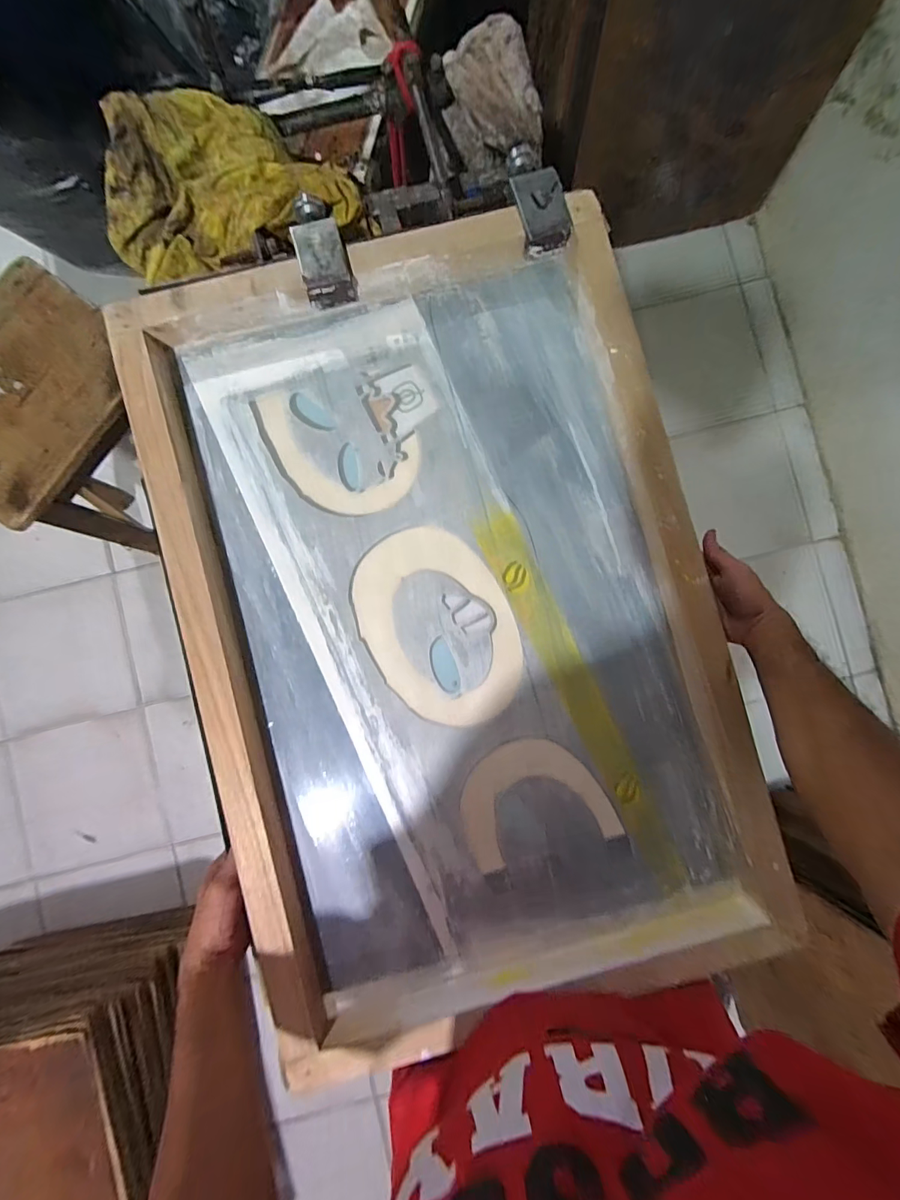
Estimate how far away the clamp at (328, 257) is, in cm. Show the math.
Opposite edges: (302, 193), (336, 307)
True span ≈ 13.7 cm
Apparent span = √((336 - 302)² + (307 - 193)²) = 119 px
Focal length ≈ 440 px
Distance = focal length · true span / apparent span = 440 · 13.7 / 119 = 50.7 cm
